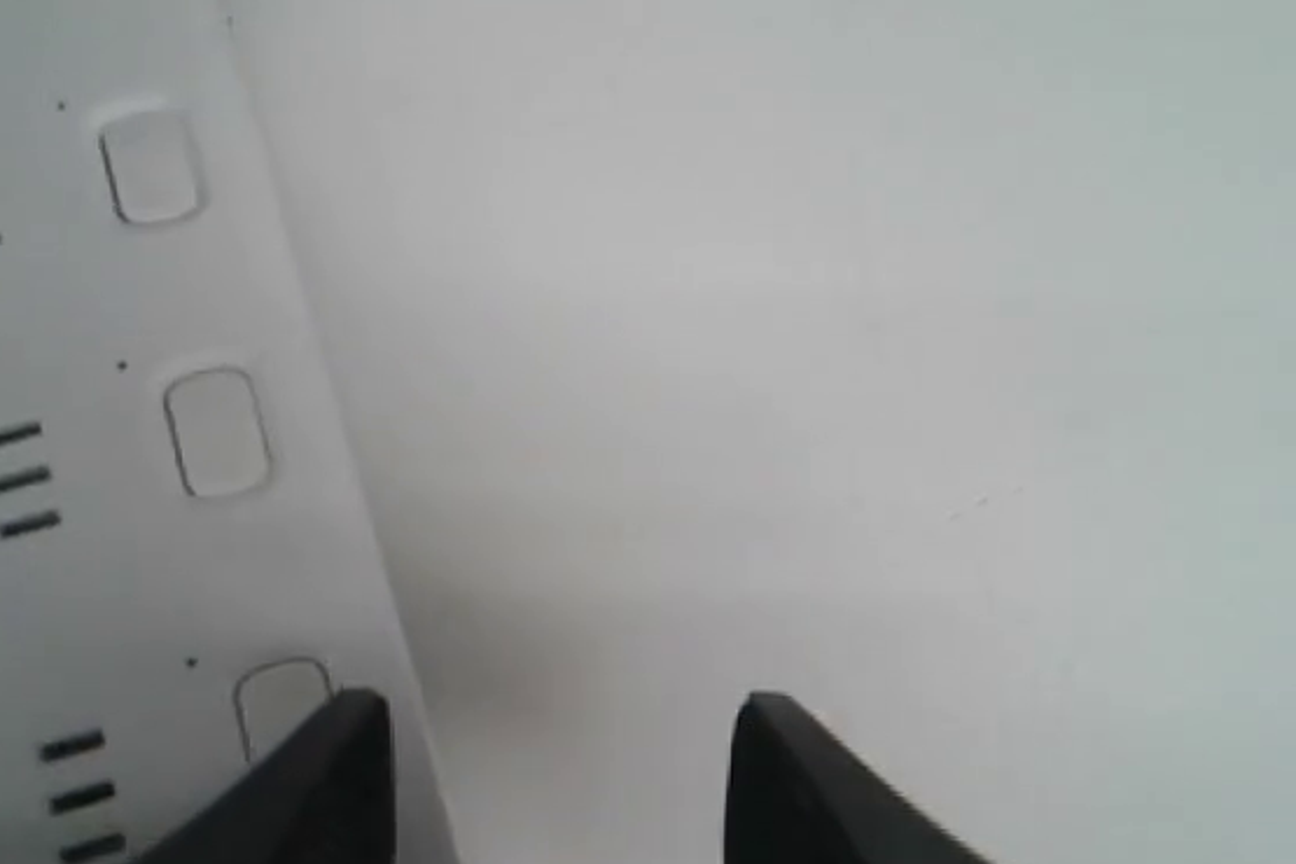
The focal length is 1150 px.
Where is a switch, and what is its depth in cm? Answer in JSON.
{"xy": [145, 145], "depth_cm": 15.9}
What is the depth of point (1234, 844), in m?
0.174
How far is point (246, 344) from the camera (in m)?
0.152
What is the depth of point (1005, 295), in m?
0.197
